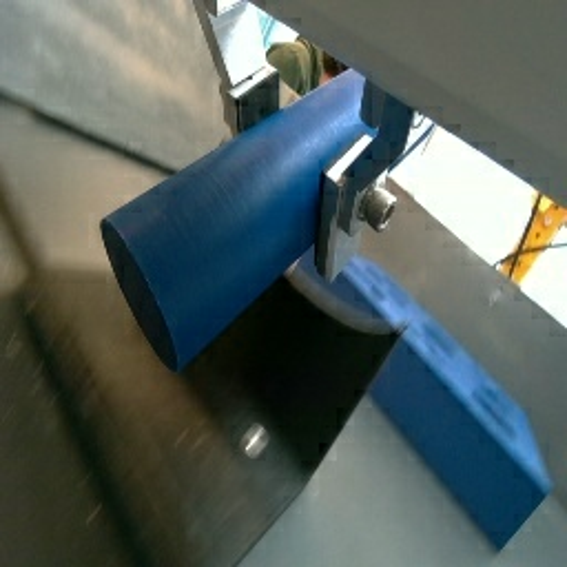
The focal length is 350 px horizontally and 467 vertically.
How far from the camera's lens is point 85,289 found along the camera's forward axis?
0.153m

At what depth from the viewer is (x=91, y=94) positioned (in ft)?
0.959

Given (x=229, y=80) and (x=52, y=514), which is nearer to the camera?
(x=52, y=514)

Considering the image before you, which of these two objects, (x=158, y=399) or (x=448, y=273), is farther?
(x=448, y=273)

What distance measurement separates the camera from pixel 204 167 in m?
0.106

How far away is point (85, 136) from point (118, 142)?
2.9cm

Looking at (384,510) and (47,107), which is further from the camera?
(47,107)

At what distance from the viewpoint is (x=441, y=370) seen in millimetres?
271

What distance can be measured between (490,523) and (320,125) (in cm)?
25.0

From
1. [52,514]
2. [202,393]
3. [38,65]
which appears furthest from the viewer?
[38,65]

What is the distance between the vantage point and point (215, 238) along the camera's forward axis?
0.319 ft

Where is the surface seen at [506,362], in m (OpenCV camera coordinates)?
(0.322, 0.083, 0.482)

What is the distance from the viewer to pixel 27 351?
4.79 inches

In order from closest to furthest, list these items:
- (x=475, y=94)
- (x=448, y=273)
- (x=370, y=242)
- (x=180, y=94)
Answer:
(x=475, y=94) < (x=180, y=94) < (x=448, y=273) < (x=370, y=242)

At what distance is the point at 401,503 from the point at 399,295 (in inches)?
10.19

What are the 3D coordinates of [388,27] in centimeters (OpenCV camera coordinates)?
(2.2, -3.8, 6.7)

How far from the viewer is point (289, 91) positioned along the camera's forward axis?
66.1cm

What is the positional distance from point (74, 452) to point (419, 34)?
0.125 meters

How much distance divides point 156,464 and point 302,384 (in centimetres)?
7.0

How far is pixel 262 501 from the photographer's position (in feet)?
0.430

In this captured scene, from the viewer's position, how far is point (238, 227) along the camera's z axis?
0.100m

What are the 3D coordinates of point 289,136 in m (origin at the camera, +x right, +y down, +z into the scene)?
(0.004, -0.037, 0.116)

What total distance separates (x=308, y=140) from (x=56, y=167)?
19.2 cm
